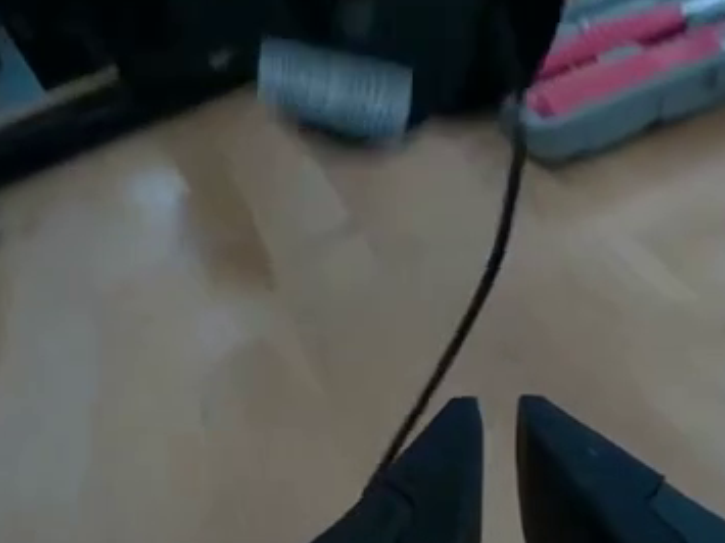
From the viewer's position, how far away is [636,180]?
27.3cm

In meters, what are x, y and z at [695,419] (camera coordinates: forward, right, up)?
(0.178, 0.095, -0.042)

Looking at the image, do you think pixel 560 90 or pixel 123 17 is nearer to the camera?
pixel 123 17

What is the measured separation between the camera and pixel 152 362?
0.921 feet

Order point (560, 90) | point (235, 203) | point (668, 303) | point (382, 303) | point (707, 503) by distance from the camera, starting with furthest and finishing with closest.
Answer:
point (235, 203) > point (560, 90) > point (382, 303) > point (668, 303) > point (707, 503)

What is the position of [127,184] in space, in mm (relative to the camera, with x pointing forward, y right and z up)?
(429, -143, 53)

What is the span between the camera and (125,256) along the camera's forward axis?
1.174 feet

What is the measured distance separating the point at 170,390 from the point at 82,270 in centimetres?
12.9

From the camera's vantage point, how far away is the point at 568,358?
0.211 meters

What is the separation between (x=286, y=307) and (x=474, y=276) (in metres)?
0.080

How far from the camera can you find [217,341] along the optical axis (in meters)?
0.278

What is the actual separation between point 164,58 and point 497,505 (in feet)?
0.506

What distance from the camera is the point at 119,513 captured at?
0.730ft

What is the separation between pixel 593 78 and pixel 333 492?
0.709 ft

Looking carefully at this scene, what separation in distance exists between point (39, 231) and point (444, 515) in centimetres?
40.5

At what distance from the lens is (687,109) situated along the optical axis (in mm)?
292

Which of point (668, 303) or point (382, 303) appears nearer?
point (668, 303)

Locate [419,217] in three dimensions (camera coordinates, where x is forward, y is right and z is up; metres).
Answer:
(0.303, 0.027, 0.024)

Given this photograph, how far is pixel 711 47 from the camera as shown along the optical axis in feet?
0.944

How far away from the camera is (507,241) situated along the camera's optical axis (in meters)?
0.266

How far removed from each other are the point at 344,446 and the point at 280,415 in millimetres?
31

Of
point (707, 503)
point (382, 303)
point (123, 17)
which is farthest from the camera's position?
point (382, 303)

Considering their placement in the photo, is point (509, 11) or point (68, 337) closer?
point (509, 11)
